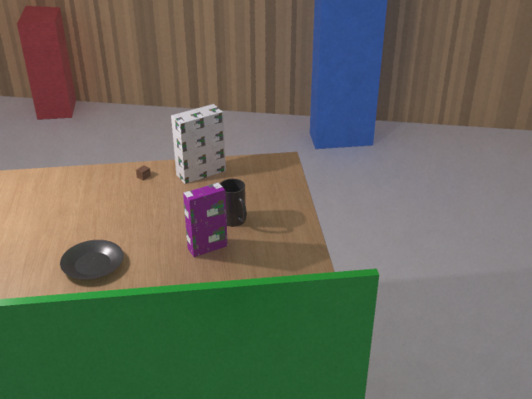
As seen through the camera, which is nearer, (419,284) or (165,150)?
(419,284)

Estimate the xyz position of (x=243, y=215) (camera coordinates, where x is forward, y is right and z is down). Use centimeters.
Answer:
(190.2, -6.0, 4.4)

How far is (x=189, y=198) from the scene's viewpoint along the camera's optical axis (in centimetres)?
174.7

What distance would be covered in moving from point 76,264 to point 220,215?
0.40 m

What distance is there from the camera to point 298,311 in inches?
55.61

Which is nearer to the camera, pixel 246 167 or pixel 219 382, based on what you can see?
pixel 219 382

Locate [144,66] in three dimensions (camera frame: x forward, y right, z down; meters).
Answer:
(4.414, -0.774, -0.847)

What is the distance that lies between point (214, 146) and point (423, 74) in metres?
2.40

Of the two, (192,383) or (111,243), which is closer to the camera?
(192,383)

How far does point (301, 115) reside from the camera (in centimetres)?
445.0

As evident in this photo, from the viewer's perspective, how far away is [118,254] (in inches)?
72.04

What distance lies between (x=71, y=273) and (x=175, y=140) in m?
0.54

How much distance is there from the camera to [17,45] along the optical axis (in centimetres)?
446.1

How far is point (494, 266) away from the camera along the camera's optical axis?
3.21 metres

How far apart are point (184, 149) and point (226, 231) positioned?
349 millimetres

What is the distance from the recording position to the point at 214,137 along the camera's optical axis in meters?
2.11

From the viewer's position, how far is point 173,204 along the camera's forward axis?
2.04 metres

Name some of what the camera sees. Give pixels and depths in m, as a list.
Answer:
- plate (91, 259): 1.830 m
- mug (234, 201): 1.907 m
